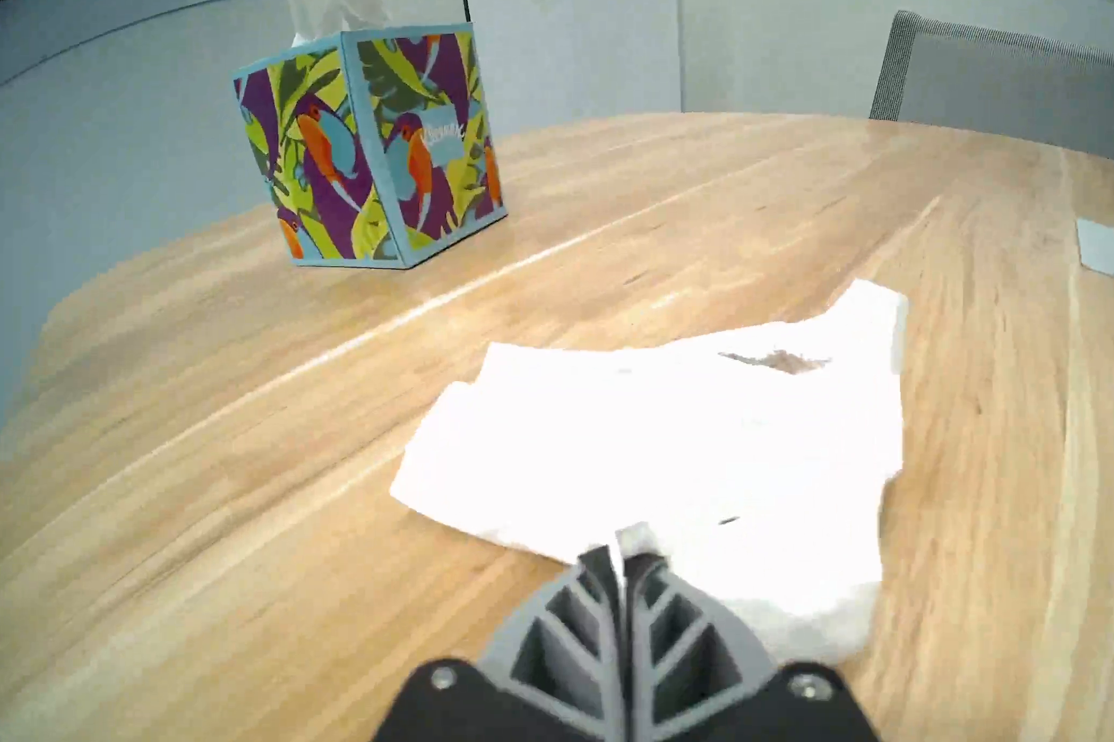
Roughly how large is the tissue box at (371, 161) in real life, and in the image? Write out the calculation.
True span: about 12.7 cm
Endpoints: (348, 32), (391, 267)
Apparent span = sqrt((391 - 348)^2 + (267 - 32)^2) = 239 px
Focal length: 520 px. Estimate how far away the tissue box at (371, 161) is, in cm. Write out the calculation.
Distance = focal length * true span / apparent span = 520 * 12.7 / 239 = 27.6 cm
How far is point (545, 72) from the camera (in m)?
1.920
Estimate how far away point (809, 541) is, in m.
0.114
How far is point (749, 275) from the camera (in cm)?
25.7
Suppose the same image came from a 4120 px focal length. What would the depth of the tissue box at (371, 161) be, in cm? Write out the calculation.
Distance = focal length * true span / apparent span = 4120 * 12.7 / 239 = 218.9 cm
